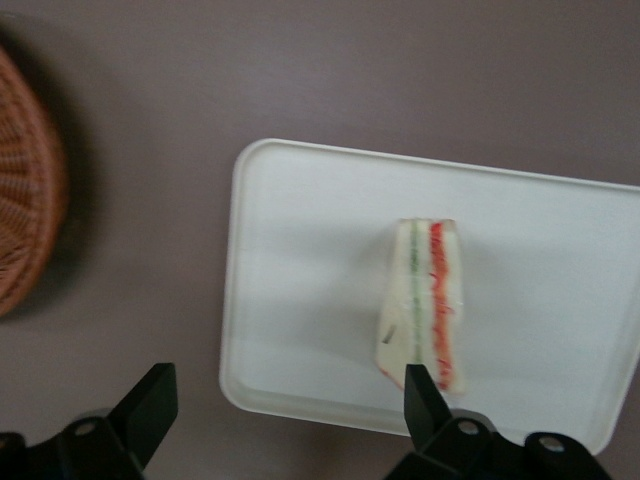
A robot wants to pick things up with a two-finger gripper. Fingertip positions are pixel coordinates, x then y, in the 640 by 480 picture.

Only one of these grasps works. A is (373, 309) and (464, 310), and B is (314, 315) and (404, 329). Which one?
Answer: A

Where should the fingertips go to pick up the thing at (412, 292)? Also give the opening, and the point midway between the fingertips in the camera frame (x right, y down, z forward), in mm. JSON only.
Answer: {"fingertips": [[374, 305], [466, 307]], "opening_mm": 77, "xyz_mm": [82, 51, 324]}

